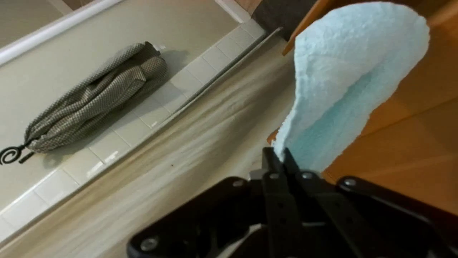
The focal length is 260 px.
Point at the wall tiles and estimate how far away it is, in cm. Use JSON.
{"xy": [108, 146], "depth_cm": 108.6}
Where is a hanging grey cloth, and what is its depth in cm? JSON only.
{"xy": [96, 100], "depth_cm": 102.0}
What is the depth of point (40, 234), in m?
0.92
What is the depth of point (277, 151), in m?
0.16
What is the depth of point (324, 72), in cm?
15.4
